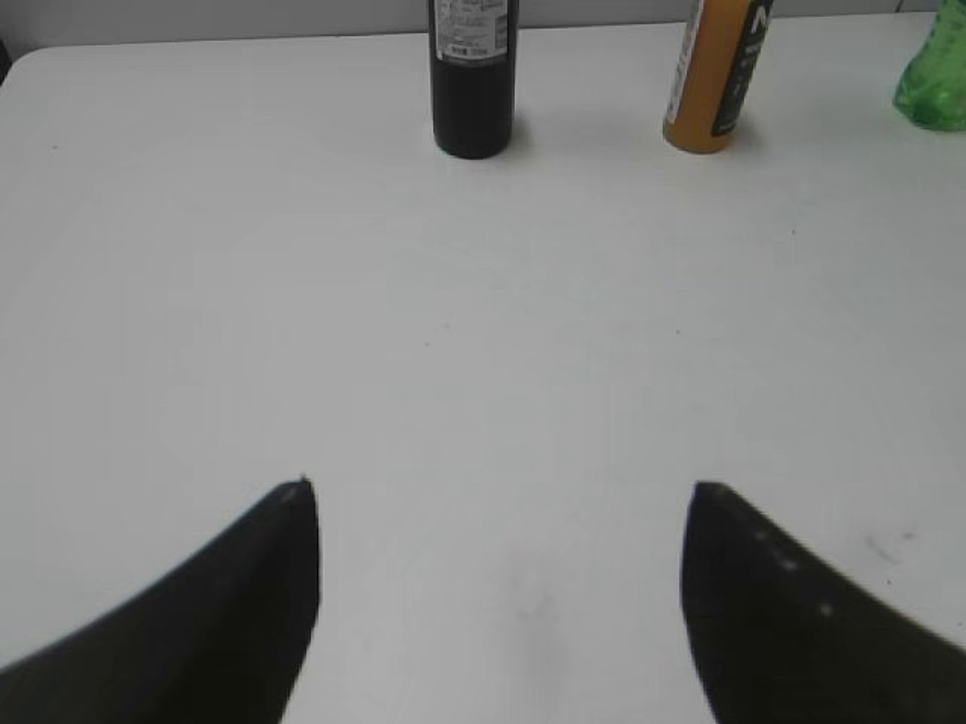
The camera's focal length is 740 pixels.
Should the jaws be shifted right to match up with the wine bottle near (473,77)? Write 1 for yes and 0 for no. 0
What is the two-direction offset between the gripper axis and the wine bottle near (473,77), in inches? Move 0.6 in to the left and 2.5 in up.
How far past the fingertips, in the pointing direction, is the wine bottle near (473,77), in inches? Still 17.5 in.
